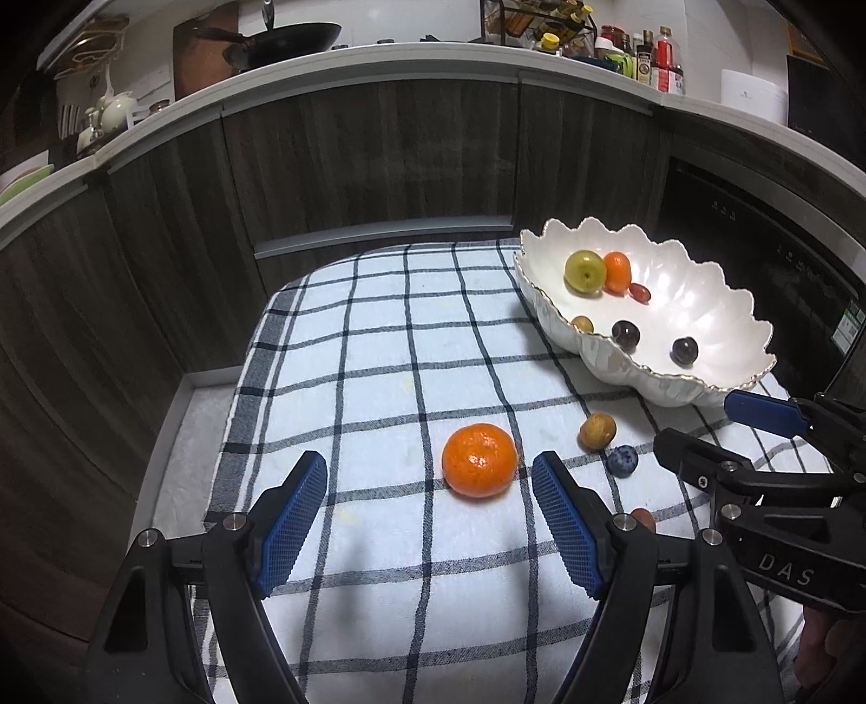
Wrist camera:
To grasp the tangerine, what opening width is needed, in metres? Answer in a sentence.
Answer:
The tangerine is roughly 0.044 m across.
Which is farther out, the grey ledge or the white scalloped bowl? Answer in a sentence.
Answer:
Looking at the grey ledge and the white scalloped bowl, the one further back is the grey ledge.
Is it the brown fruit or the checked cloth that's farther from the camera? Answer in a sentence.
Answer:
Between the checked cloth and the brown fruit, the one that lies farther from the camera is the checked cloth.
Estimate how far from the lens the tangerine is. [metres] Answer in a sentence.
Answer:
Seen from the camera, the tangerine lies at a depth of 0.173 m.
